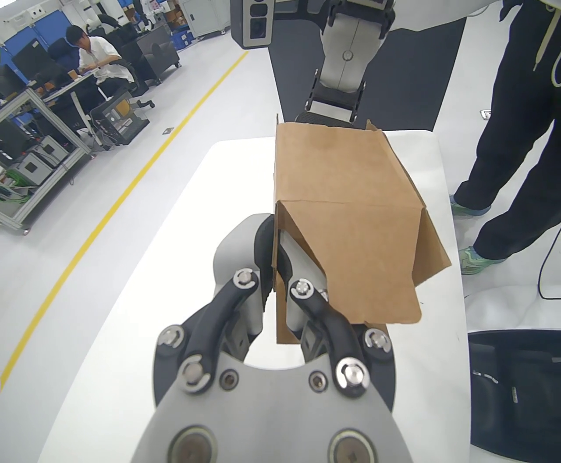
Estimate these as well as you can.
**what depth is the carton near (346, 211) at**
11.3 centimetres

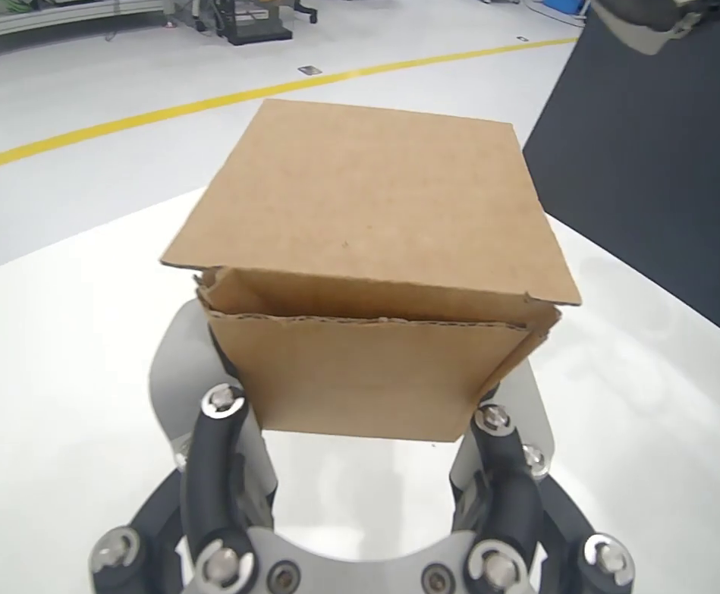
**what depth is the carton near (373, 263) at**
7.6 centimetres

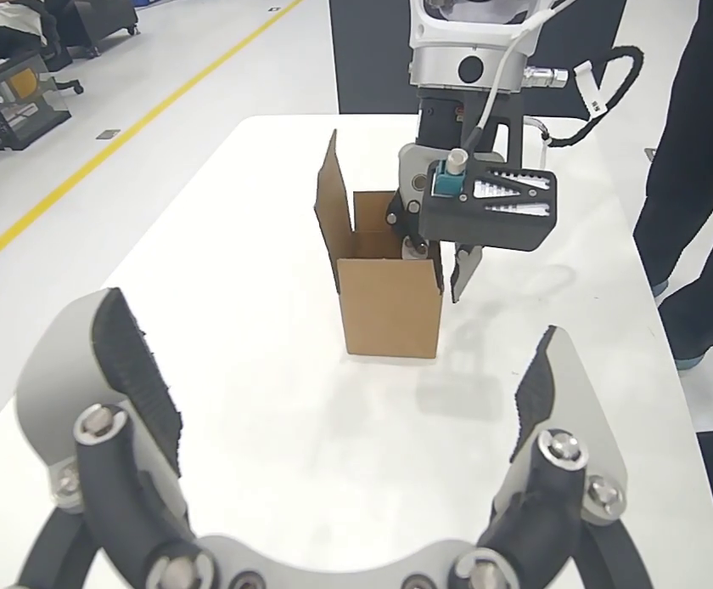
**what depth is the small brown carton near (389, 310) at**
32.9 centimetres

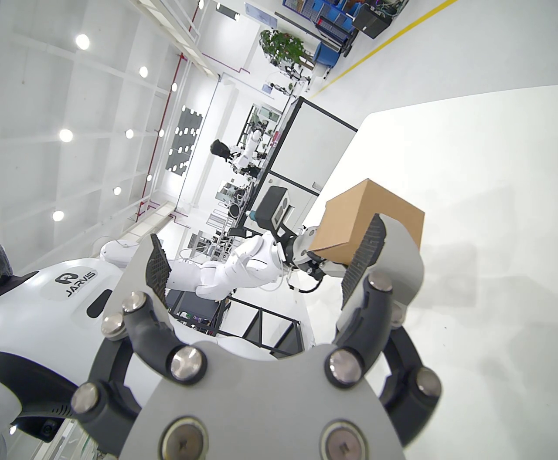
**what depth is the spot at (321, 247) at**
25.3 centimetres

